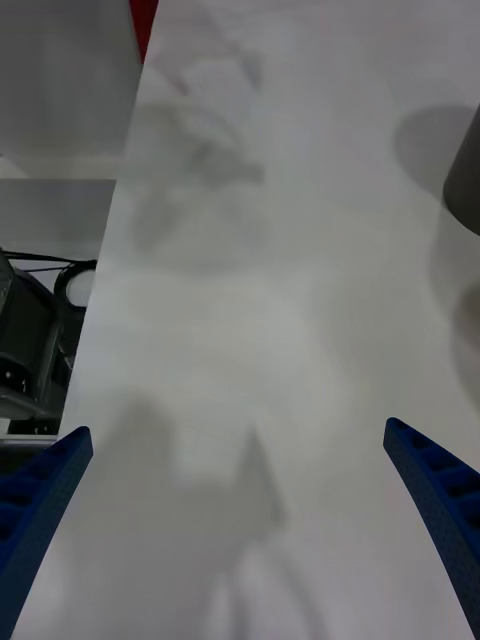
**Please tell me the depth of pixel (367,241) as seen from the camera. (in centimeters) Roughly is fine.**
47 centimetres

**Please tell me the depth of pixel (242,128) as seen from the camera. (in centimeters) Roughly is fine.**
56 centimetres

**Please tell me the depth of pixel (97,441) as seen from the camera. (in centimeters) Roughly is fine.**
35 centimetres

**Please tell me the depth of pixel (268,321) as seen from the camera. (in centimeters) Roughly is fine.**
41 centimetres

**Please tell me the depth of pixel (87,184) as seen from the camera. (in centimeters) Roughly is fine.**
121 centimetres

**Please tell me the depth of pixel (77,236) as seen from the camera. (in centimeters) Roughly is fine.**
138 centimetres

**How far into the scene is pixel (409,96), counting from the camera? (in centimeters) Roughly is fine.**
61 centimetres

